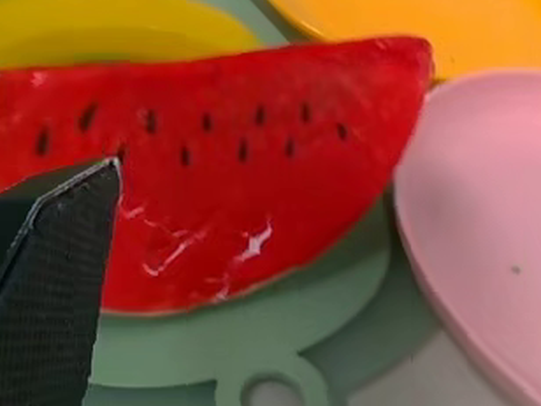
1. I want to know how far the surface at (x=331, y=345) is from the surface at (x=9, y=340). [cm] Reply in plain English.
16.9 cm or so.
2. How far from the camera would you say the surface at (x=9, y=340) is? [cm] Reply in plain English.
It's roughly 6.7 cm from the lens.
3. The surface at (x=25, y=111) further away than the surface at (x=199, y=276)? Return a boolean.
False
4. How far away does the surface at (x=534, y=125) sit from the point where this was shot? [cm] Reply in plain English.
Close to 31.1 cm.
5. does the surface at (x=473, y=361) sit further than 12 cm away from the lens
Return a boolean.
True
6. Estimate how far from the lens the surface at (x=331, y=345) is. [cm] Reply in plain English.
About 22.7 cm.
